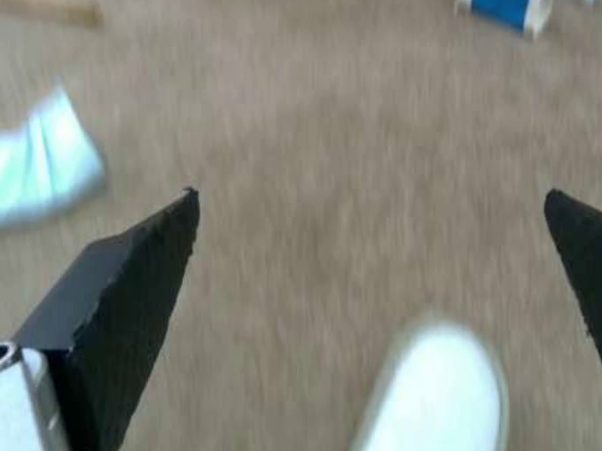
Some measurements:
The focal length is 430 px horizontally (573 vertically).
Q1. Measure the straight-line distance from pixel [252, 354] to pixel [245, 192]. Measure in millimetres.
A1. 130 mm.

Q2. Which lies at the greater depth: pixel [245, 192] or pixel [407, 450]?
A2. Pixel [245, 192].

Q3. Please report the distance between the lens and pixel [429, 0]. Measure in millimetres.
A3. 614 mm.

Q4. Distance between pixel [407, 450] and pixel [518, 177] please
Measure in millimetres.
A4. 254 mm.

